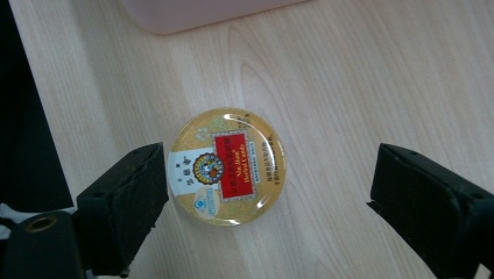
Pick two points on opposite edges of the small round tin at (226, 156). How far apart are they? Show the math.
Physical size ≈ 6.7 cm
Edge pixels: (226, 108), (226, 224)
Size in pixels = 224 − 108 = 116 px
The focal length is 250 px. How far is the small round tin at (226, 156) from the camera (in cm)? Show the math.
Depth = focal length × physical size ÷ size in pixels = 250 × 6.7 ÷ 116 = 14.4 cm
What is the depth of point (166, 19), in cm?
16.5
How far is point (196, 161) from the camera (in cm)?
14.5
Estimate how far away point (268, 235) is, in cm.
17.1
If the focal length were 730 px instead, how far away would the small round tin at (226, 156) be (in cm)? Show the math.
Depth = focal length × physical size ÷ size in pixels = 730 × 6.7 ÷ 116 = 42.2 cm
